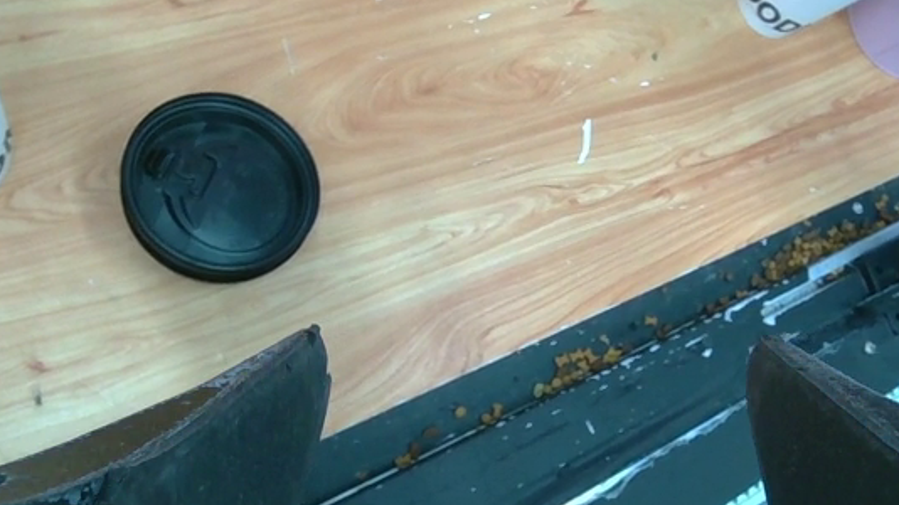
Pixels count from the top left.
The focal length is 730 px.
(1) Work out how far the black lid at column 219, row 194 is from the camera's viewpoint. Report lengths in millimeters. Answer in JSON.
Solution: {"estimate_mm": 361}
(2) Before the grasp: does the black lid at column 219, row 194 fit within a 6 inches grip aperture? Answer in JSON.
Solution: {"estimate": true}
